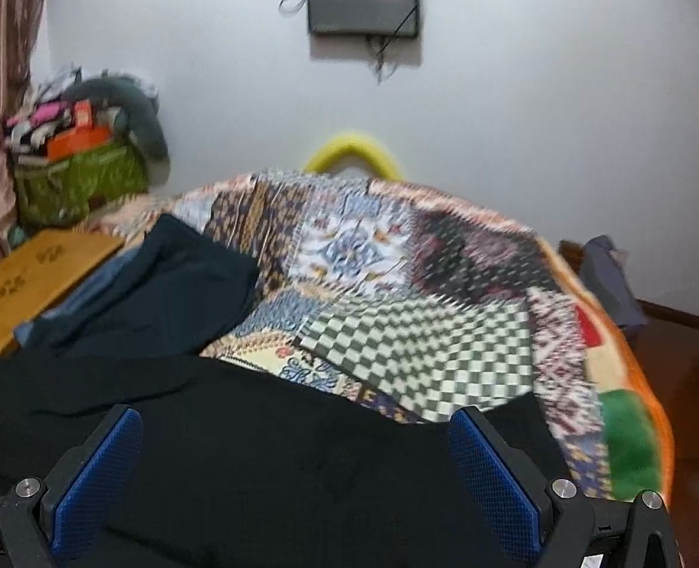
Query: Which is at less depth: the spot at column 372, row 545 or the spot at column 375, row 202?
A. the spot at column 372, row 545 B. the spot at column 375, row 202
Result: A
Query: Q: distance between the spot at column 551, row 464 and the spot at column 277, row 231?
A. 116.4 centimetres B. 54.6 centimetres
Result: B
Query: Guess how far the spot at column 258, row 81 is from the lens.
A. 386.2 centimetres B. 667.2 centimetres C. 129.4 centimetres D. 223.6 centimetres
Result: C
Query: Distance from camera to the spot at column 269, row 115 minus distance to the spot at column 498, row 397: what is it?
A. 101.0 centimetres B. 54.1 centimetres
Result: A
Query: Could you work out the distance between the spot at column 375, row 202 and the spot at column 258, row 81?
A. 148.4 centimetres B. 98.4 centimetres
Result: B
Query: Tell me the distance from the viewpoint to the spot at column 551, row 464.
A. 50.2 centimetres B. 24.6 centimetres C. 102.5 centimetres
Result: B
